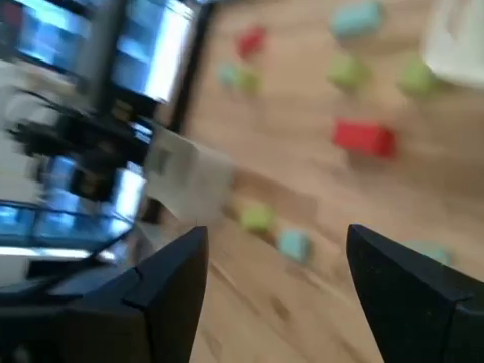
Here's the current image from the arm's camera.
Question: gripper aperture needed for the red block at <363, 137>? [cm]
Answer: That'd be about 3.2 cm.

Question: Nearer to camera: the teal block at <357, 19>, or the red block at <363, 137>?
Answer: The red block, by the look of it.

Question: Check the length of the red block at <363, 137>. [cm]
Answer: Maybe 6.5 cm.

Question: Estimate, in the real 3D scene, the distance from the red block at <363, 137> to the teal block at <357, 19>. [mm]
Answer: ~159 mm

